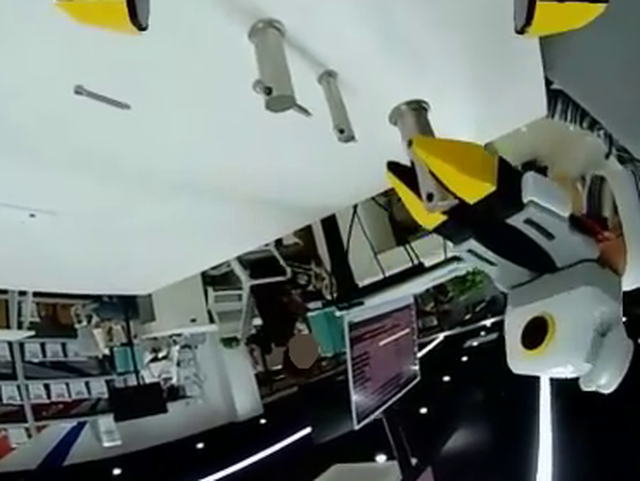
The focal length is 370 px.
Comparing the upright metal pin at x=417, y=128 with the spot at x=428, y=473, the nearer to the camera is the upright metal pin at x=417, y=128.
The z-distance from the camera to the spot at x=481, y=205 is 184mm.
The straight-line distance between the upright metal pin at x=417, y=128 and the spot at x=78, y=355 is 5591mm.
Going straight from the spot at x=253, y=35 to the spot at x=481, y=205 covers 181mm.
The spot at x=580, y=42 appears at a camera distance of 269mm.
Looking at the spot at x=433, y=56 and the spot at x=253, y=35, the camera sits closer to the spot at x=253, y=35.
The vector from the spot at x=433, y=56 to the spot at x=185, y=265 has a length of 719mm.
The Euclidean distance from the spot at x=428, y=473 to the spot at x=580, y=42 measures 733mm.
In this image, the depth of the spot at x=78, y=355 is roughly 4202mm.
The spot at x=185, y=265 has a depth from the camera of 826mm.
